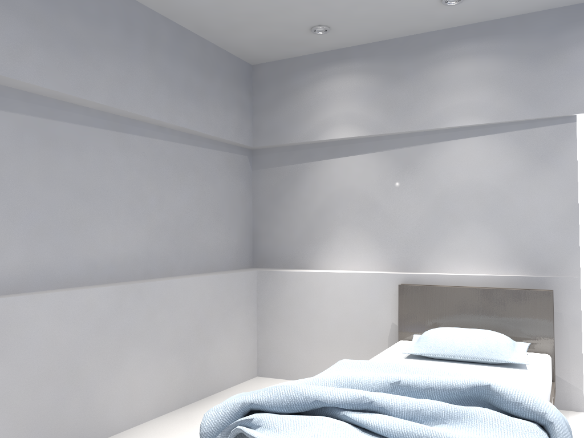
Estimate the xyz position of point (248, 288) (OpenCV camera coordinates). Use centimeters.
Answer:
(-36, 58, 423)

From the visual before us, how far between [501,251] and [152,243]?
2.50 m

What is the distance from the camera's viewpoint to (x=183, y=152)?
3.89 m

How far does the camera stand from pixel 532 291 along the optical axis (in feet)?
11.0

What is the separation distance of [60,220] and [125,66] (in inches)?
41.8

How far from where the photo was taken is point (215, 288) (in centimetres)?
387

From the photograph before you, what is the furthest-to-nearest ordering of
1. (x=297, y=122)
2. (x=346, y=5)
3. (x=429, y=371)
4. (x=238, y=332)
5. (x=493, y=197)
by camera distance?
(x=297, y=122), (x=238, y=332), (x=493, y=197), (x=346, y=5), (x=429, y=371)

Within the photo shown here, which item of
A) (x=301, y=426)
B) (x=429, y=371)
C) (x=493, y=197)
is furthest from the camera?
(x=493, y=197)

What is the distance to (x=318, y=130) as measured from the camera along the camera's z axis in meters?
4.28

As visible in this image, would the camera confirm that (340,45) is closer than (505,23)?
No

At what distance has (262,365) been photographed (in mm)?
4286

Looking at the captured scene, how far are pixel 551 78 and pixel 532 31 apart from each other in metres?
0.37

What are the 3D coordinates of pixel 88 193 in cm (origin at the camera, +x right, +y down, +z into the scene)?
(-125, -16, 311)

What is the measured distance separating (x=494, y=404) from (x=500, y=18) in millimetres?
2804

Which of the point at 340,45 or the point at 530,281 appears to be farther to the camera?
the point at 340,45

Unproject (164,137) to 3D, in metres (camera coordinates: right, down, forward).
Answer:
(-0.93, -0.60, 3.71)

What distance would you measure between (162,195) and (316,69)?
171 centimetres

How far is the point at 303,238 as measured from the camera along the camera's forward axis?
4.43 m

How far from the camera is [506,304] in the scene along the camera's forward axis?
342 centimetres

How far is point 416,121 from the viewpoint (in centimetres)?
391

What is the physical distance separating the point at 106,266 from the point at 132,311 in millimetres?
329

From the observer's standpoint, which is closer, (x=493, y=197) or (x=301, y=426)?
(x=301, y=426)

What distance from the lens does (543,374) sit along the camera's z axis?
2.78 meters
